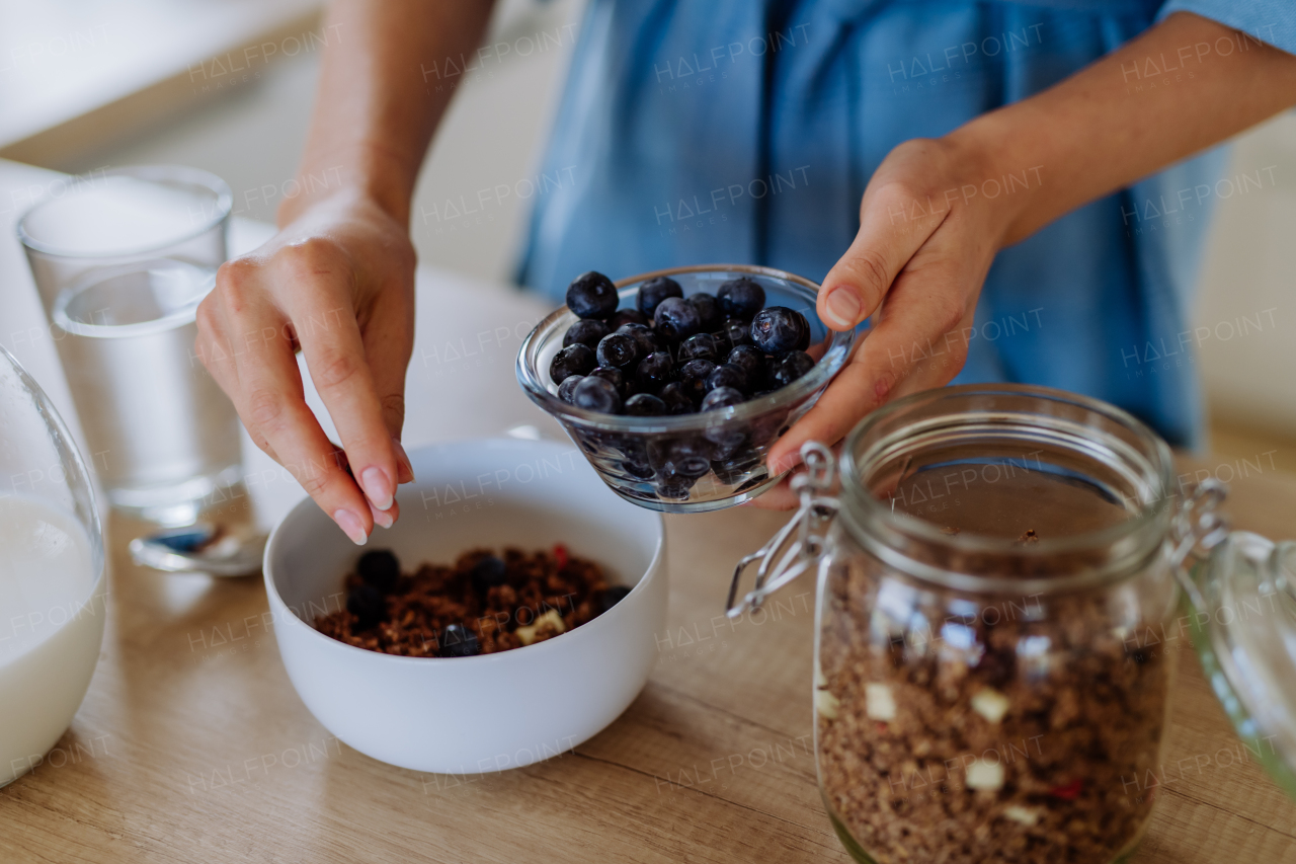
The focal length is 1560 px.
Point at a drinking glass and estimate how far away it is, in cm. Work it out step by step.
Position in the image: (138, 329)
Edge pixels: (114, 171), (169, 522)
Size in pixels = √((169 - 114)² + (522 - 171)²) = 355 px
Physical size ≈ 15.7 cm
Distance from the camera = focal length · physical size / size in pixels = 1560 · 15.7 / 355 = 69.0 cm
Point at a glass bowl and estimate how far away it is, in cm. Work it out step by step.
Position in the image: (689, 439)
Edge pixels: (572, 439), (849, 354)
Size in pixels = √((849 - 572)² + (439 - 354)²) = 290 px
Physical size ≈ 9.8 cm
Distance from the camera = focal length · physical size / size in pixels = 1560 · 9.8 / 290 = 52.7 cm
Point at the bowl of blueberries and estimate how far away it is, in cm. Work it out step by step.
Position in the image: (683, 377)
Edge pixels: (528, 394), (849, 354)
Size in pixels = √((849 - 528)² + (394 - 354)²) = 323 px
Physical size ≈ 11.2 cm
Distance from the camera = focal length · physical size / size in pixels = 1560 · 11.2 / 323 = 54.1 cm
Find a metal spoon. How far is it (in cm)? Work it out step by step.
Position in the image: (201, 550)
Edge pixels: (130, 548), (264, 550)
Size in pixels = √((264 - 130)² + (550 - 548)²) = 134 px
Physical size ≈ 5.8 cm
Distance from the camera = focal length · physical size / size in pixels = 1560 · 5.8 / 134 = 67.5 cm
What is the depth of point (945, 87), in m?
0.762
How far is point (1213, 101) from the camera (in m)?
0.662
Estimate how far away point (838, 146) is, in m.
0.792
